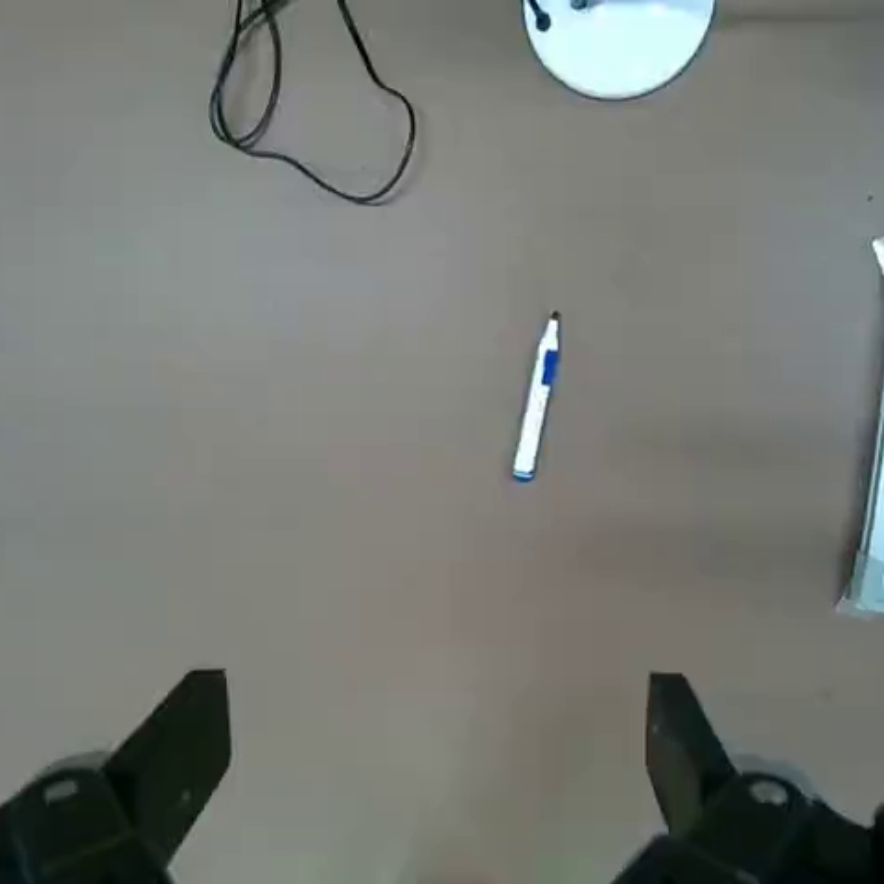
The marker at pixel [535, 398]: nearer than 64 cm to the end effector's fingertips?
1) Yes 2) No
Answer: 1) Yes
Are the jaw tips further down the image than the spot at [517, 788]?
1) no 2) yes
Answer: 1) no
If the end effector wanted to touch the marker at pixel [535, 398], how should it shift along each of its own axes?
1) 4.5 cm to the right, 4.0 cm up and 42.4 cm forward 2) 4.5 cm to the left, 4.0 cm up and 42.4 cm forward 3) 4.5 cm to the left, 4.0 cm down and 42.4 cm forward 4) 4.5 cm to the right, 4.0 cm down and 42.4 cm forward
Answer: 1) 4.5 cm to the right, 4.0 cm up and 42.4 cm forward
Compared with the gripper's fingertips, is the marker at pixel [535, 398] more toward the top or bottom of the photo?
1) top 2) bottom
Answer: 1) top
